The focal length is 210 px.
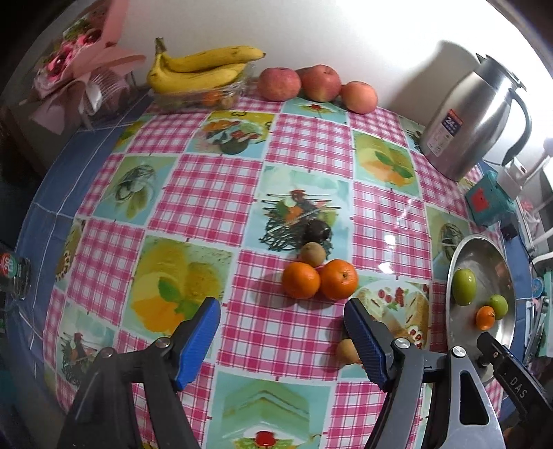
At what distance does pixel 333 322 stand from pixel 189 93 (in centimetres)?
40.2

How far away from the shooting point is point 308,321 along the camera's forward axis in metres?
0.202

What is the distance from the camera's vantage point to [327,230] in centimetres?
22.1

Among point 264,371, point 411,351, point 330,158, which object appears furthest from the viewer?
point 330,158

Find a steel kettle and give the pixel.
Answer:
(474, 117)

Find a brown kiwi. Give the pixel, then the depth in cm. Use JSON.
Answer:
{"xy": [312, 255], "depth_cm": 20.6}

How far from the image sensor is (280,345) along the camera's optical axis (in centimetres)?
19.2

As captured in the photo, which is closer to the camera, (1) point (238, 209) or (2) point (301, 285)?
(2) point (301, 285)

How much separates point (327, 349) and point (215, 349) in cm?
11.1

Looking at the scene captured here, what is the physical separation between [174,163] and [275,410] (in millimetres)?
332

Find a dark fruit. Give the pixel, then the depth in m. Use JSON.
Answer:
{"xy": [317, 231], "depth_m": 0.219}

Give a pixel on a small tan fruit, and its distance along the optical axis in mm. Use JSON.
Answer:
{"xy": [348, 351], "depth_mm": 173}

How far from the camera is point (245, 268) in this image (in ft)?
0.717

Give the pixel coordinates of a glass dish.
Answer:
(229, 98)

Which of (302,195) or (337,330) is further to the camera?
(302,195)

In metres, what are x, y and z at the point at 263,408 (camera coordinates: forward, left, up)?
(0.162, 0.016, -0.163)

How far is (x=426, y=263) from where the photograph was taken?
0.769 ft

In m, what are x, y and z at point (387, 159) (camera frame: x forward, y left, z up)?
(0.293, -0.174, 0.136)

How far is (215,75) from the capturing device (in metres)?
0.261

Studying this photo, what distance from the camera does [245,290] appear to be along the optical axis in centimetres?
21.0

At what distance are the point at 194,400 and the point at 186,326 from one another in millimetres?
149

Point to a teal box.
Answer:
[484,203]

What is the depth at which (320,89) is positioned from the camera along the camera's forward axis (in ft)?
1.022
